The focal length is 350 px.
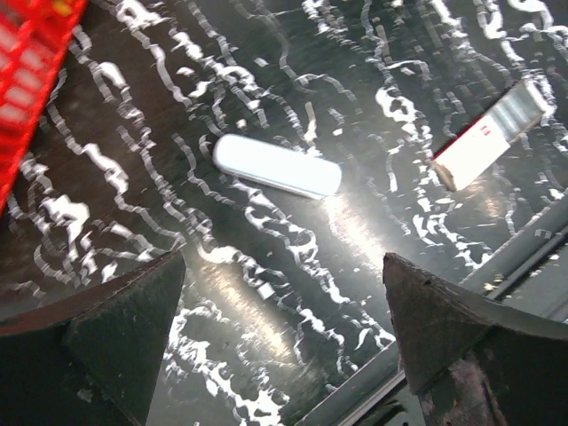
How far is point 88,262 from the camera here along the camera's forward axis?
0.31 meters

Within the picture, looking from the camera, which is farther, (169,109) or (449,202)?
(449,202)

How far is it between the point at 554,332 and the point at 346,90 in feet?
0.97

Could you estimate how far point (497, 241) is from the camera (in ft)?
1.15

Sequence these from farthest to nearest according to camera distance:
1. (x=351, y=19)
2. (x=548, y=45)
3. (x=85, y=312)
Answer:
(x=548, y=45)
(x=351, y=19)
(x=85, y=312)

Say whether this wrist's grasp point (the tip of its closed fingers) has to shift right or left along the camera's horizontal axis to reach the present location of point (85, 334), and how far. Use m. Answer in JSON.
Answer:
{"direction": "left", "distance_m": 0.044}

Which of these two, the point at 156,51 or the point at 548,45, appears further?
the point at 548,45

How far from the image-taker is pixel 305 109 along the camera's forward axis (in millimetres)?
324

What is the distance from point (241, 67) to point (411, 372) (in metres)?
0.29

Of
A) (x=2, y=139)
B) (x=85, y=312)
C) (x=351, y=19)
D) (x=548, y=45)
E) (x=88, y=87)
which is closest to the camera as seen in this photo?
(x=85, y=312)

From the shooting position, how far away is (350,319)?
33.8 cm

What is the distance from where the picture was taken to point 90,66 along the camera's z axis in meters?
0.30

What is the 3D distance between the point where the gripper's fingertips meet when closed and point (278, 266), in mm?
181

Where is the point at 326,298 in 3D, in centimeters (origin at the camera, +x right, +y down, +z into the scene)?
(3.9, 8.0, 33.4)

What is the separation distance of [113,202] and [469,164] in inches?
13.21

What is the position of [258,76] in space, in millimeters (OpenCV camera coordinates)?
(-24, -129, 318)

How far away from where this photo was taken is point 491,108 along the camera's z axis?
1.105 ft

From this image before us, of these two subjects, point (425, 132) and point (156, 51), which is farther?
point (425, 132)

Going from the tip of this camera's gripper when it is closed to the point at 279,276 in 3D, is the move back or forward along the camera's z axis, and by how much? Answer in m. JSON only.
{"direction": "forward", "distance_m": 0.179}

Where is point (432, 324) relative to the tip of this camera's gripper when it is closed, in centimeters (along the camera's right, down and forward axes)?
(4.5, 1.2, -5.0)

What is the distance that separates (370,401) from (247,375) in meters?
0.13

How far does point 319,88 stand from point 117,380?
29.4 cm

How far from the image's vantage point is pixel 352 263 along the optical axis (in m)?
0.34

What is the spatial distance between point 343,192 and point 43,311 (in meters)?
0.28

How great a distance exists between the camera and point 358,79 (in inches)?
12.90

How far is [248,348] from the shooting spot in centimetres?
32.9

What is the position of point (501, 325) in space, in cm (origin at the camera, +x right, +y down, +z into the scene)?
(4.7, 2.3, 7.4)
